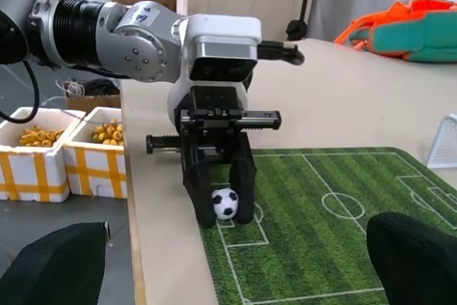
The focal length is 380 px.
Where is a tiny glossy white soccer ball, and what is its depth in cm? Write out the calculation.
Pixel: (225, 197)
Edges: (225, 188), (225, 219)
Apparent size = 219 - 188 = 31 px
True size ≈ 2.1 cm
Distance from the camera = focal length × true size / apparent size = 380 × 2.1 / 31 = 25.7 cm
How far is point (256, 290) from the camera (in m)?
0.216
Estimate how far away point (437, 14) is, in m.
0.733
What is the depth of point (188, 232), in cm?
25.7
